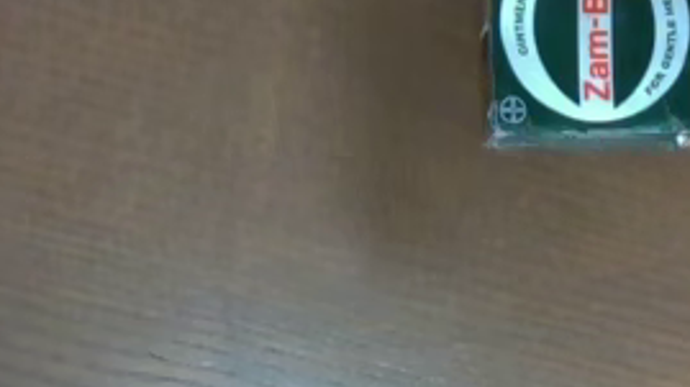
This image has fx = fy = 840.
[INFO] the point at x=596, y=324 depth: 25.2cm
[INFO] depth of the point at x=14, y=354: 26.5cm
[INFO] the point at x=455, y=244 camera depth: 25.8cm
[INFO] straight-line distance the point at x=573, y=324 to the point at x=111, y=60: 15.9cm
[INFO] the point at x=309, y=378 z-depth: 25.8cm
